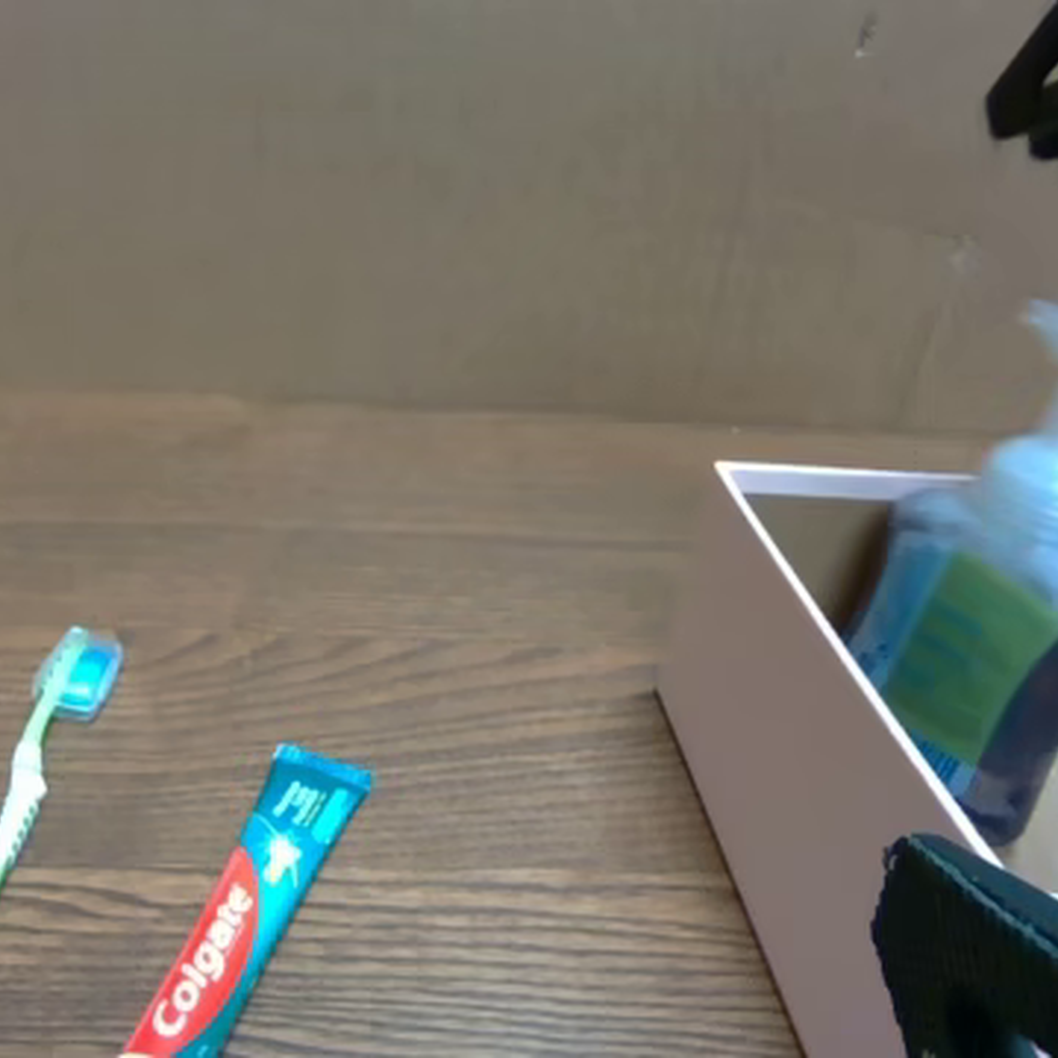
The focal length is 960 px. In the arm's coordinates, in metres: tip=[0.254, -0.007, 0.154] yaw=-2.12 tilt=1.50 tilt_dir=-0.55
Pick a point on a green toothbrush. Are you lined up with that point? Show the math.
Green toothbrush: pixel (74, 680)
Where the gripper would land if lowered straight down: below the image
Offset right in the image ≈ -0.114 m
Offset up in the image ≈ 0.211 m
Image right, in the arm's axes = (cos(yaw), sin(yaw)) = (cos(-2.12), sin(-2.12)) = (-0.522, -0.853)
Image up, in the arm's axes = (-sin(yaw), cos(yaw)) = (0.853, -0.522)
Move = offset right × image right + offset up × image up = -0.114 × (-0.522, -0.853) + 0.211 × (0.853, -0.522) = (0.239, -0.013) m
Target = tip + move = (0.254, -0.007) + (0.239, -0.013) = (0.493, -0.020) m
Length of the move = √(0.239² + (-0.013)²) = 0.239 m
Lined up (within 0.02 m)? 0.239 ≥ 0.02, so no
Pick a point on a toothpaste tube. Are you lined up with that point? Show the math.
Toothpaste tube: pixel (315, 789)
Where the gripper would land if lowered straight down: below the image
Offset right in the image ≈ -0.019 m
Offset up in the image ≈ 0.164 m
Image right, in the arm's axes = (cos(yaw), sin(yaw)) = (cos(-2.12), sin(-2.12)) = (-0.522, -0.853)
Image up, in the arm's axes = (-sin(yaw), cos(yaw)) = (0.853, -0.522)
Move = offset right × image right + offset up × image up = -0.019 × (-0.522, -0.853) + 0.164 × (0.853, -0.522) = (0.150, -0.069) m
Target = tip + move = (0.254, -0.007) + (0.150, -0.069) = (0.404, -0.076) m
Length of the move = √(0.150² + (-0.069)²) = 0.165 m
Lined up (within 0.02 m)? 0.165 ≥ 0.02, so no
